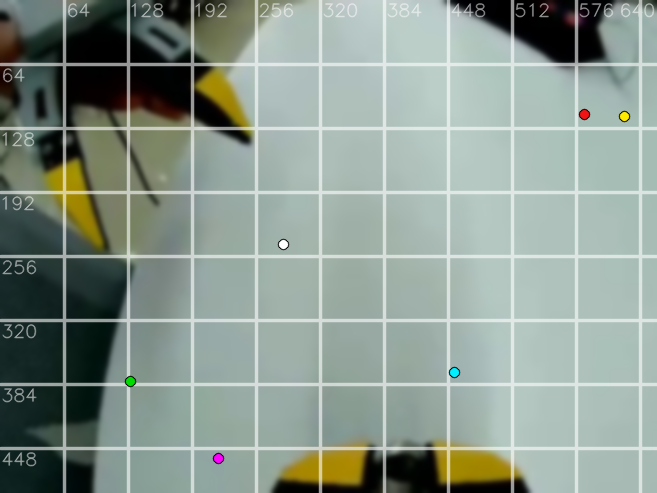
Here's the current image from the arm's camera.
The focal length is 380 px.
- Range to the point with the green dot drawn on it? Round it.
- around 22 cm
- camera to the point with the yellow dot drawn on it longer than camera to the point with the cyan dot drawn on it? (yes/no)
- yes
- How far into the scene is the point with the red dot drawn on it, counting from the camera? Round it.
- around 25 cm
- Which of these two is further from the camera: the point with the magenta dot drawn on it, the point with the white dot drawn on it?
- the point with the white dot drawn on it
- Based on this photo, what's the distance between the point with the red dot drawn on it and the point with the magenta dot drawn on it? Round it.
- around 37 cm
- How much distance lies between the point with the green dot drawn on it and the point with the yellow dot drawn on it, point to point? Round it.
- around 44 cm
